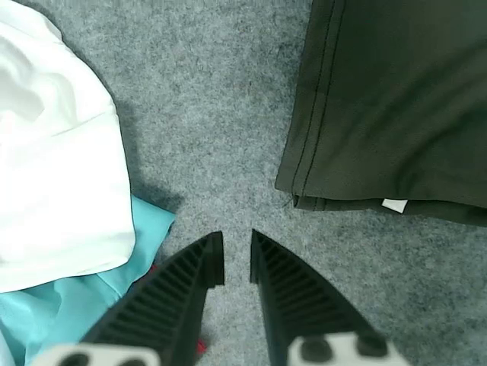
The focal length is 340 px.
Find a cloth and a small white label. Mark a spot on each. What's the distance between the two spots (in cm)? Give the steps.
Cloth: at (389, 122), depth ≈ 21.0 cm
Small white label: at (396, 205), depth ≈ 21.4 cm
Offset in the image plane ≈ 5.1 cm
Depth offset = 21.4 - 21.0 = 0.4 cm
Total distance = sqrt(offset in the image plane^2 + depth offset^2) = sqrt(5.1^2 + 0.4^2) = 5.1 cm
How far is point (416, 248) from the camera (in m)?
0.23
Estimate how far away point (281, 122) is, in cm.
22.0
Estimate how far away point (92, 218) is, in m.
0.21
